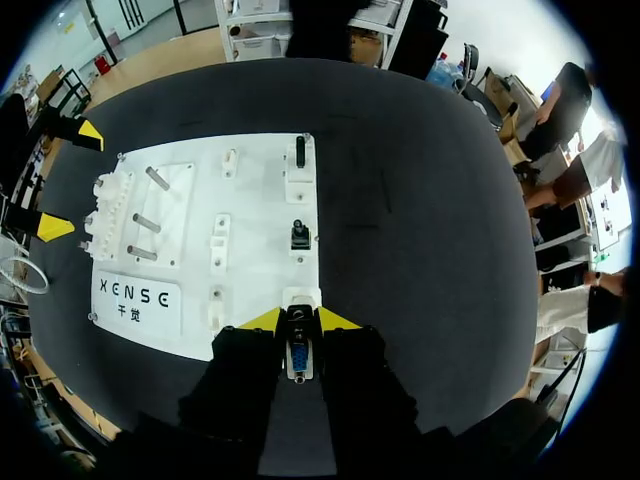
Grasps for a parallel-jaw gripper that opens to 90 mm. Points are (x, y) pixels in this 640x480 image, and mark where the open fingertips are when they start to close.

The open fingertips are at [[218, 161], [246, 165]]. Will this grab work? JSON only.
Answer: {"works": true}

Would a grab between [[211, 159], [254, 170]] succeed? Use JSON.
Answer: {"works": true}

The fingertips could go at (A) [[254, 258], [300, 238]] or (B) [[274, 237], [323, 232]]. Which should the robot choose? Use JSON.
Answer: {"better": "B", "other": "finger_hits_object"}

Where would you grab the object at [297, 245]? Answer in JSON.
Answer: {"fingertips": [[279, 240], [321, 242]]}

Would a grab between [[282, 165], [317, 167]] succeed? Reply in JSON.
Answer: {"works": true}

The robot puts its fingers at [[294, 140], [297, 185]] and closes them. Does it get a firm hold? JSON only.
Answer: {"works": true}

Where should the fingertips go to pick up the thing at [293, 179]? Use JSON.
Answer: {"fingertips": [[272, 164], [327, 163]]}

